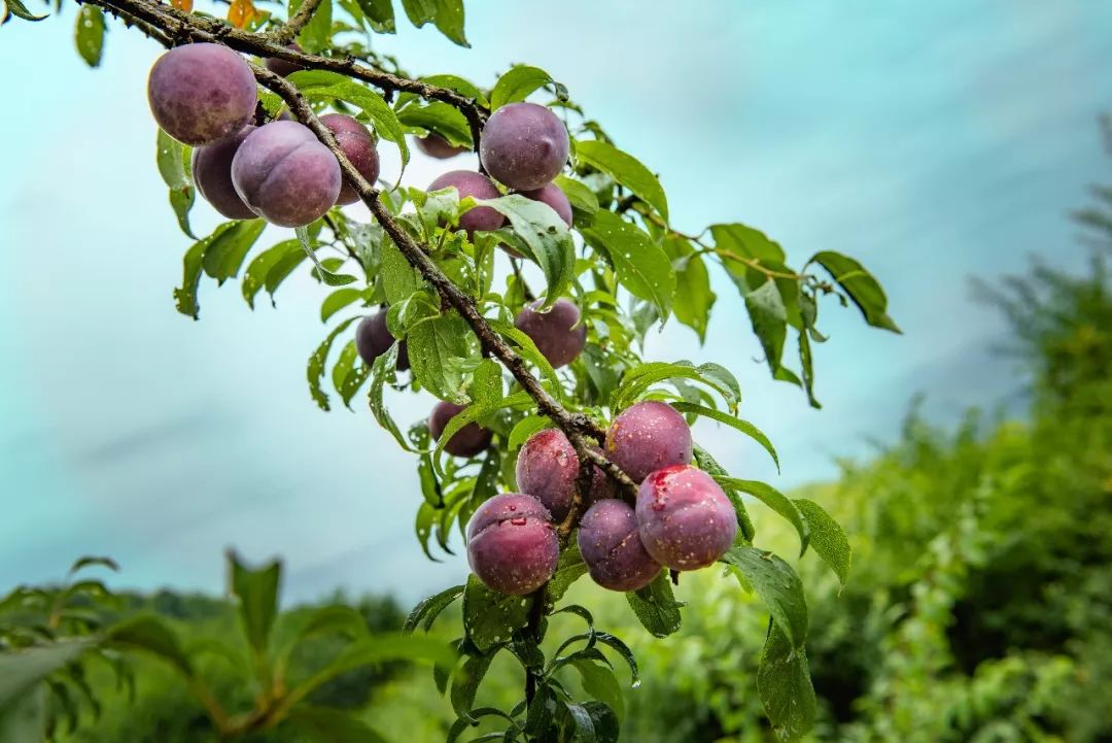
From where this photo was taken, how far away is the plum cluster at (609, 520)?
approx. 64.2 cm
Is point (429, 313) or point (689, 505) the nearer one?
point (689, 505)
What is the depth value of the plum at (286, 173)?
approx. 67.5 cm
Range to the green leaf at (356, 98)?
approx. 71.1 cm
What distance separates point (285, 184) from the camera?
approx. 67.5 cm
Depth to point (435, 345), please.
approx. 71.9 cm
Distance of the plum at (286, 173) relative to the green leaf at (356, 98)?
approx. 6.0 cm
